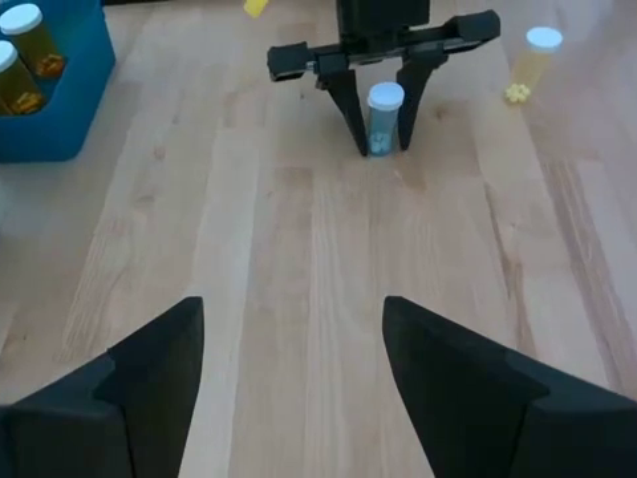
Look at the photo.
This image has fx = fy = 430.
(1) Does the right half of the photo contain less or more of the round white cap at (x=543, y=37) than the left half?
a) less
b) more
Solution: b) more
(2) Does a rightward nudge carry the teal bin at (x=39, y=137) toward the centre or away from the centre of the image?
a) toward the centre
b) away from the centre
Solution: a) toward the centre
